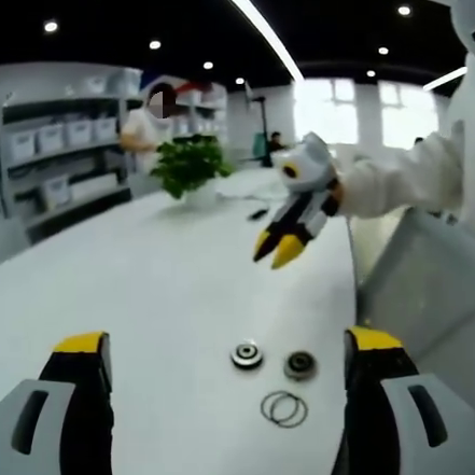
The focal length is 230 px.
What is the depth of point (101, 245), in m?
0.72
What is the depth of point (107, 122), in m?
2.03
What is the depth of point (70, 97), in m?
1.60
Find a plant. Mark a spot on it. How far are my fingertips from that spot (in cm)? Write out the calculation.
Where the fingertips would meet: pixel (228, 335), depth ≈ 11.6 cm
Plant: pixel (189, 163), depth ≈ 87.2 cm
Ahead = object depth - fingertip depth = 87.2 - 11.6 = 75.6 cm
Right of the fingertips ≈ -13.5 cm
Down from the fingertips ≈ -31.5 cm
Straight-line distance = sqrt(ahead^2 + right^2 + down^2) = sqrt(75.6^2 + (-13.5)^2 + (-31.5)^2) = 83.0 cm
